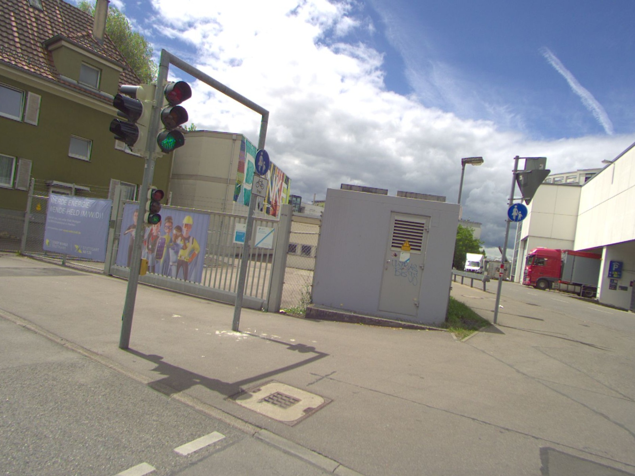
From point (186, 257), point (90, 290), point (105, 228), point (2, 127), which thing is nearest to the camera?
point (90, 290)

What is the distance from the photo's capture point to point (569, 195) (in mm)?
42804

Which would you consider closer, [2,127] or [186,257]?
[186,257]

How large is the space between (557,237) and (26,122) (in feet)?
154

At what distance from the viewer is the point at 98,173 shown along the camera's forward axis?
1940cm

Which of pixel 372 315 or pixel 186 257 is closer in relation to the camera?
pixel 372 315

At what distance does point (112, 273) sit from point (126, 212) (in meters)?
1.63

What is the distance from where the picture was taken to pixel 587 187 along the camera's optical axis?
40.2 metres

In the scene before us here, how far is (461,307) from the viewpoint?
10.6m

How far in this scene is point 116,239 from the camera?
10.7 meters

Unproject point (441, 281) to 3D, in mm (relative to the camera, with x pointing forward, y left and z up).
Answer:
(8621, -2730, -919)

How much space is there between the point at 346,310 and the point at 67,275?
280 inches

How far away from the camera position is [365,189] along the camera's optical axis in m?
9.29

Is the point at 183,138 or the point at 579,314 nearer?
the point at 183,138

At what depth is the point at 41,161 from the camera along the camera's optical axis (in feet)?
57.1

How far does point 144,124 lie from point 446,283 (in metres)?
6.66

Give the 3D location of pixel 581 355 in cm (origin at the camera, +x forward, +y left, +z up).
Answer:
(678, -462, -197)

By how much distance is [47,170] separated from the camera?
1762cm

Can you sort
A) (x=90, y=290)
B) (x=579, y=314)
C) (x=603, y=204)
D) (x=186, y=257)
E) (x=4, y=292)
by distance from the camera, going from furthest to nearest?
(x=603, y=204) > (x=579, y=314) > (x=186, y=257) > (x=90, y=290) > (x=4, y=292)

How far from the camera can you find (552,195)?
43416 millimetres

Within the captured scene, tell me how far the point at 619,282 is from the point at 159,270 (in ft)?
116

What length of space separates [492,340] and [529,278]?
34.2m

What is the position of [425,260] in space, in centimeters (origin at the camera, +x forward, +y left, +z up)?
(869, -240, -48)
